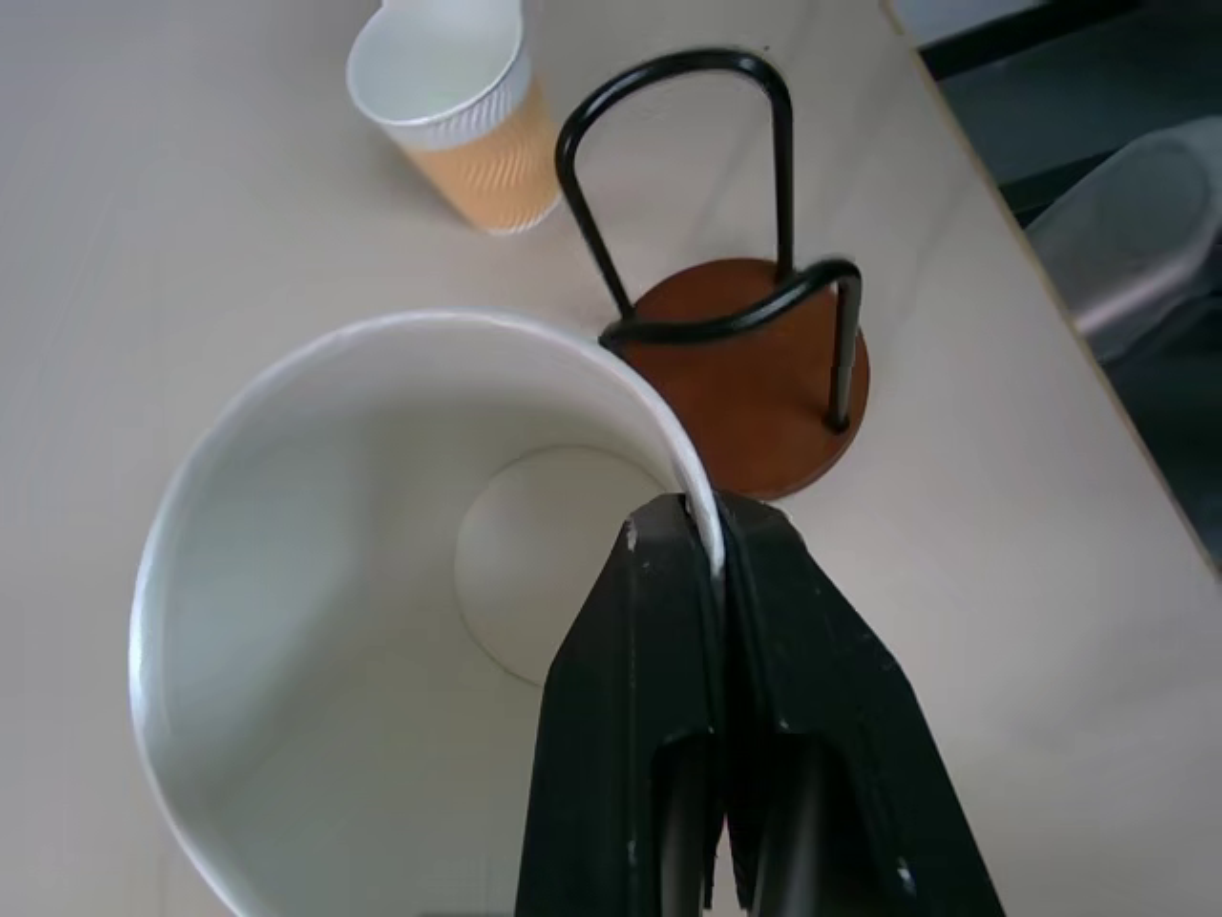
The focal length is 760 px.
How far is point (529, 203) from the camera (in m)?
0.335
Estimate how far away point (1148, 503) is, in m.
0.254
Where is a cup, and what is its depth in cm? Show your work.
Pixel: (440, 67)
Opposite edges: (390, 136), (541, 93)
Apparent size = √((541 - 390)² + (136 - 93)²) = 157 px
Real size ≈ 6.0 cm
Depth = focal length × real size / apparent size = 760 × 6.0 / 157 = 29.0 cm
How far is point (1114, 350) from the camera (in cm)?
45.1
